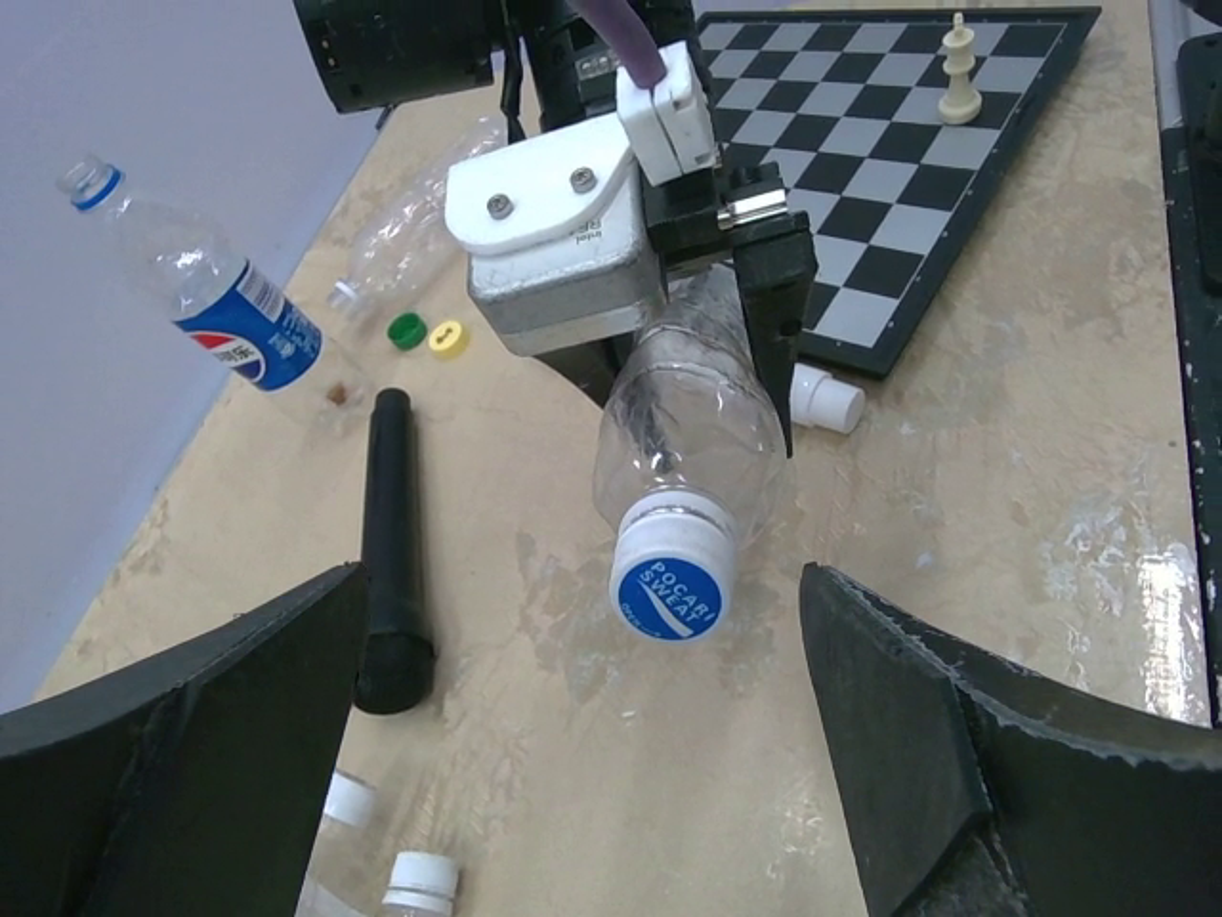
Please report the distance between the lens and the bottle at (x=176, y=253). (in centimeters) I'd say 43.2 centimeters.
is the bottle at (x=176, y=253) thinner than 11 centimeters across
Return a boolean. true
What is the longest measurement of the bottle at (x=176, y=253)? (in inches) I'd guess 8.9 inches.
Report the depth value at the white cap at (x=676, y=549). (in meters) It's 0.171 meters away.
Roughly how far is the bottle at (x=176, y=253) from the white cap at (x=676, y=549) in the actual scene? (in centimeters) 40.5 centimeters or so.
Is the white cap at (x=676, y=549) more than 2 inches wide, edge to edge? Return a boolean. false
